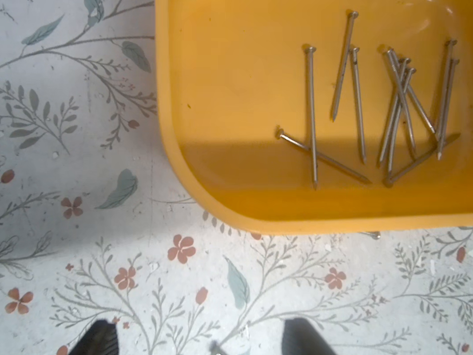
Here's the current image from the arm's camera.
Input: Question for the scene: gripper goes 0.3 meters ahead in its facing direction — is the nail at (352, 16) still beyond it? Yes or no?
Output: No
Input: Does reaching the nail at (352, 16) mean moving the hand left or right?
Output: Right
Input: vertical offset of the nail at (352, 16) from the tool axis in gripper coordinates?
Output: Up by 0.081 meters
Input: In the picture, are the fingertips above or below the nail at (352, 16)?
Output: Below
